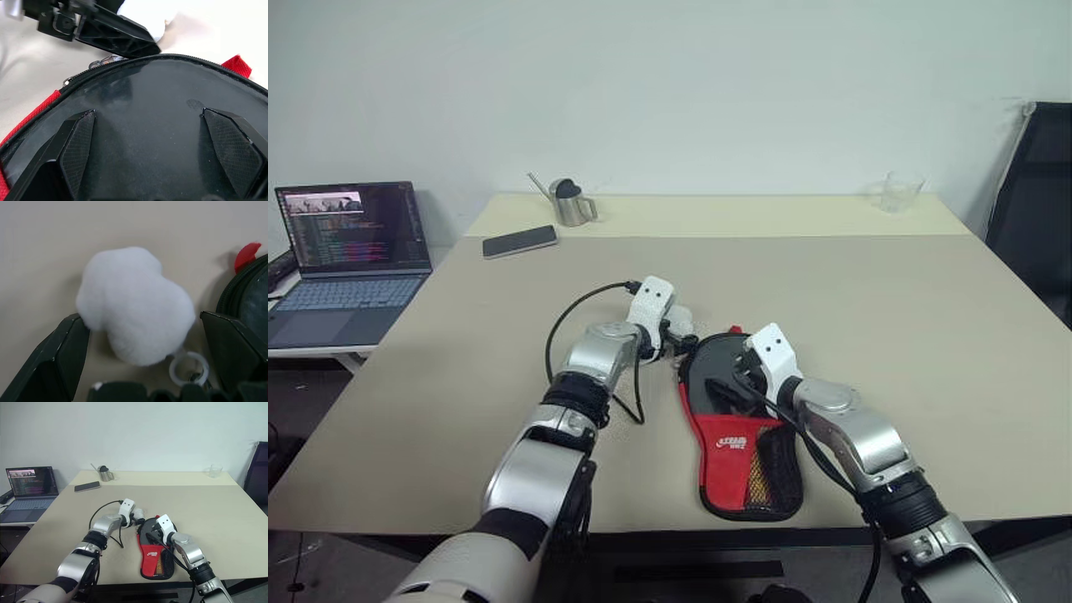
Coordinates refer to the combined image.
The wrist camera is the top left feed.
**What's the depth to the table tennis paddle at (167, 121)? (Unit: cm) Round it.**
about 10 centimetres

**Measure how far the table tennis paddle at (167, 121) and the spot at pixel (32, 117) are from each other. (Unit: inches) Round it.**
about 3 inches

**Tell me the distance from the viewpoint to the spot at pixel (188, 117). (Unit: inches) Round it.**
about 4 inches

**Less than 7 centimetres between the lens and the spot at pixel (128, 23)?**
no

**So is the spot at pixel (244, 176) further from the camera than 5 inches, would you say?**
no

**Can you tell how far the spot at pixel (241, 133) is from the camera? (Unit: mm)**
about 66 millimetres

